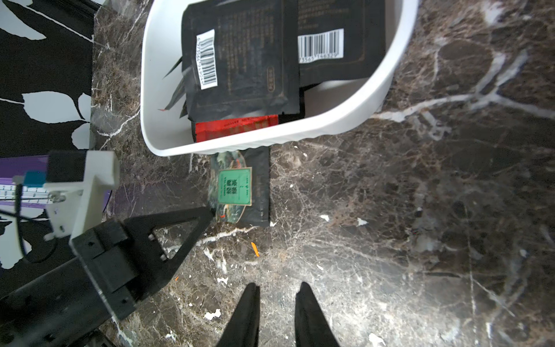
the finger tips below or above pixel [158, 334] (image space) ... above
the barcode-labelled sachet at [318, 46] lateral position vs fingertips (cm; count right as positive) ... +2.6
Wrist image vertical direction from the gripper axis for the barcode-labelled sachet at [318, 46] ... up
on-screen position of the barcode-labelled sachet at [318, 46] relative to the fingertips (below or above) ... above
